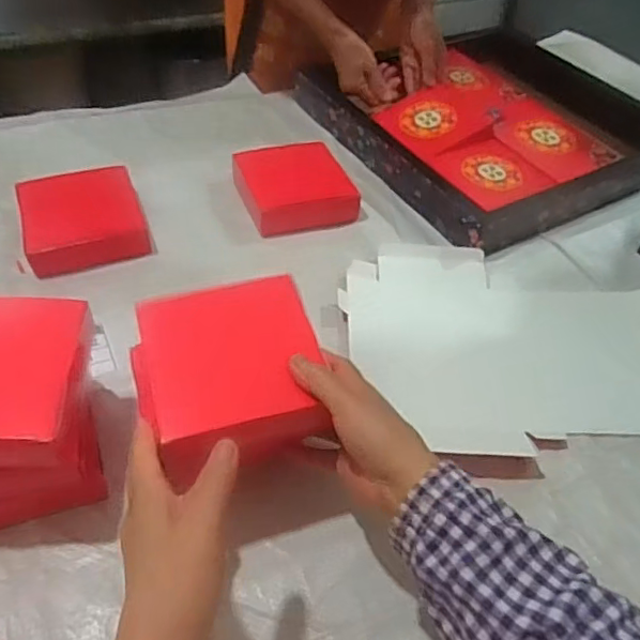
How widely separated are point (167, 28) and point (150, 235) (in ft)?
3.950

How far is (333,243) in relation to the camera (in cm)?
71.2

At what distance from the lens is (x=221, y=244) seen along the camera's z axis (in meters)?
0.713

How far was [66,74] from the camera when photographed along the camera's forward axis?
64.48 inches

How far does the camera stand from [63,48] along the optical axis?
159.6cm

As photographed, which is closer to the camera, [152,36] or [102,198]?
[102,198]

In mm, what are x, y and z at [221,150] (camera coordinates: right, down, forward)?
(-132, -226, 815)

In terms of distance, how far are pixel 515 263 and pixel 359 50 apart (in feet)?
1.160

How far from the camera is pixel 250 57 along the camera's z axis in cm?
96.7

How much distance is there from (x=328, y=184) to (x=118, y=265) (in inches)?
10.32

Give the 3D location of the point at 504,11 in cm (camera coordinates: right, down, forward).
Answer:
(73.5, -122.9, 240.8)

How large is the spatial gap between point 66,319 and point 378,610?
12.84 inches

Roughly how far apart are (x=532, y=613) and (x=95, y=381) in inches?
16.74

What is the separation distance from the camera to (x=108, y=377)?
23.37 inches

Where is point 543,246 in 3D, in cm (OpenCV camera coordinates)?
(27.3, -9.0, 74.5)

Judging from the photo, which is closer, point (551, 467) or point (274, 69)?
point (551, 467)

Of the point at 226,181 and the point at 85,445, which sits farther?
the point at 226,181

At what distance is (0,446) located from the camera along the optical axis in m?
0.423

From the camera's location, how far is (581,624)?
1.064ft

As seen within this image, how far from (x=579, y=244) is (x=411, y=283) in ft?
0.748

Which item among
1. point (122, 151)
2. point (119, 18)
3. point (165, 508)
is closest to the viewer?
point (165, 508)

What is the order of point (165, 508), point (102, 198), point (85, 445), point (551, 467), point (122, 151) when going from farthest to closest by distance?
point (122, 151)
point (102, 198)
point (551, 467)
point (85, 445)
point (165, 508)

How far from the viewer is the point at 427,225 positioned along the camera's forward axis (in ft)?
2.462
